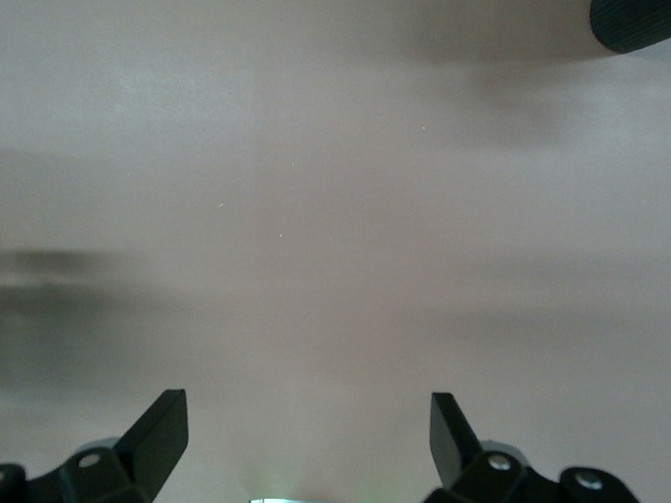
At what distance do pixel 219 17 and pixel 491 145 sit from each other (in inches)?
14.73

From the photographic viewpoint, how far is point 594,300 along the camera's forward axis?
22.13 inches

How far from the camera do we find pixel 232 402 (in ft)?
2.064

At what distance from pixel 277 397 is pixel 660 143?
62.1cm

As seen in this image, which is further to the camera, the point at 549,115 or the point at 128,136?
the point at 128,136

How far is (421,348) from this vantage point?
1.942 ft

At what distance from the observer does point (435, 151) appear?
1.738 feet

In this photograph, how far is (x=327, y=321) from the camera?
59.0 centimetres

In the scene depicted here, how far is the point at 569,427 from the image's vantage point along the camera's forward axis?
60.7 cm

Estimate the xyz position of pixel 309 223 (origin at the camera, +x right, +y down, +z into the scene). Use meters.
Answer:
(-0.035, -0.038, 0.560)

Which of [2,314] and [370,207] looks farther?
[2,314]

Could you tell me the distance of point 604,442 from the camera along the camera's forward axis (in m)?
0.610

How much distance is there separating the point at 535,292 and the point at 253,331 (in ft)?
1.309

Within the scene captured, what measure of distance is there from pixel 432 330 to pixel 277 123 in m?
0.352

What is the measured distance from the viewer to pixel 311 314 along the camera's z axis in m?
0.589

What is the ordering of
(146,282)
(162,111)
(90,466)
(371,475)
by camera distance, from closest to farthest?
(90,466), (162,111), (146,282), (371,475)

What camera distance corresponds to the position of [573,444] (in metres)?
0.613

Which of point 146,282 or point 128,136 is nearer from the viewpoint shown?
point 128,136

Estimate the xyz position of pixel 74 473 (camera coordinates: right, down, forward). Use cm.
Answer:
(-6.3, 5.4, 10.0)

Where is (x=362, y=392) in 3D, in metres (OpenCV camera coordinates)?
(0.041, 0.209, 0.613)

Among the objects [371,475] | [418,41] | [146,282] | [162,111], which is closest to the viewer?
[418,41]

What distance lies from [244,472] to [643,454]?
24.01 inches

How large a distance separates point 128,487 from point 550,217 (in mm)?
565
